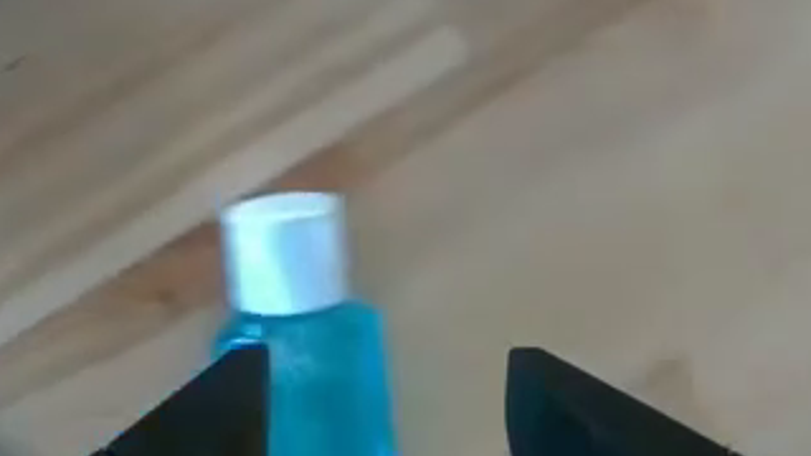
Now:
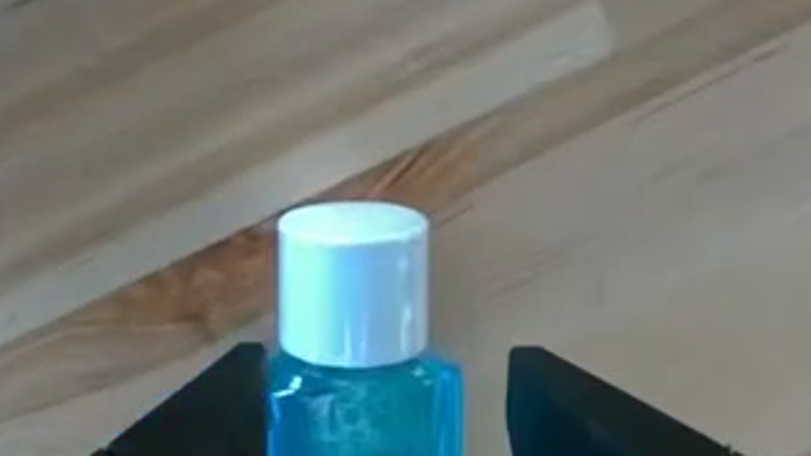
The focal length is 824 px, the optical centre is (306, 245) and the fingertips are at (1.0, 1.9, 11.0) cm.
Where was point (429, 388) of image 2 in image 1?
[356, 325]
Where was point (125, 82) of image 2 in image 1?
[98, 118]
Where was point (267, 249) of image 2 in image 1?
[216, 237]
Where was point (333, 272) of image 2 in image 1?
[273, 242]
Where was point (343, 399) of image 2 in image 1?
[288, 339]
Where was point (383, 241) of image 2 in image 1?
[311, 215]
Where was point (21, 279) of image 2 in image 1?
[30, 280]
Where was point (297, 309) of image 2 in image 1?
[246, 275]
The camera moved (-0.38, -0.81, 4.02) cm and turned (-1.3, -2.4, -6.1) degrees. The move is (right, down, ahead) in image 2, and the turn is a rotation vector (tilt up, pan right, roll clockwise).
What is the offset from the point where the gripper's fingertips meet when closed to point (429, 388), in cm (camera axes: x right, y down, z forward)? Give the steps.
Match in image 1: (356, 325)
Lens distortion: small
With the camera's turn undone = (356, 325) rotated by (1.3, 2.4, 6.1) degrees = (383, 313)
Shift in y = 313 - 388 = -75 px
Pixels from centre = 313 - 245 = 68 px
Depth = (focal length * move down - pixels from centre * move ahead) / shift = (824 * (-0.81) - 68 * 4.02) / (-75) = (-667.44 - 273.36) / (-75) = -940.8 / (-75) = 12.5 cm
Right of the camera = (x - centre x) * depth / focal length = (429 - 306) * 12.5 / 824 = 1.9 cm
Down from the camera = (y - centre y) * depth / focal length = (388 - 245) * 12.5 / 824 = 2.2 cm
From the fingertips = (right, down, depth) - fingertips = (1.9, 2.2, 12.5) - (1.0, 1.9, 11.0) = (0.9, 0.3, 1.5) cm
Would the fingertips close on that exact spot? maybe
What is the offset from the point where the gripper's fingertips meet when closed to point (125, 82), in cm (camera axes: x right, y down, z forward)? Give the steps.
Match in image 1: (98, 118)
Lens distortion: small
With the camera's turn undone = (98, 118) rotated by (1.3, 2.4, 6.1) degrees = (149, 81)
Shift in x = 149 - 125 = 24 px
Pixels from centre = 149 - 306 = -157 px
Depth = (focal length * move right - pixels from centre * move ahead) / shift = (824 * (-0.38) - (-157) * 4.02) / 24 = (-313.12 - (-631.14)) / 24 = 318.02 / 24 = 13.3 cm
Right of the camera = (x - centre x) * depth / focal length = (125 - 306) * 13.3 / 824 = -2.9 cm
Down from the camera = (y - centre y) * depth / focal length = (82 - 245) * 13.3 / 824 = -2.6 cm
From the fingertips = (right, down, depth) - fingertips = (-2.9, -2.6, 13.3) - (1.0, 1.9, 11.0) = (-3.9, -4.5, 2.3) cm
Would the fingertips close on that exact spot? no
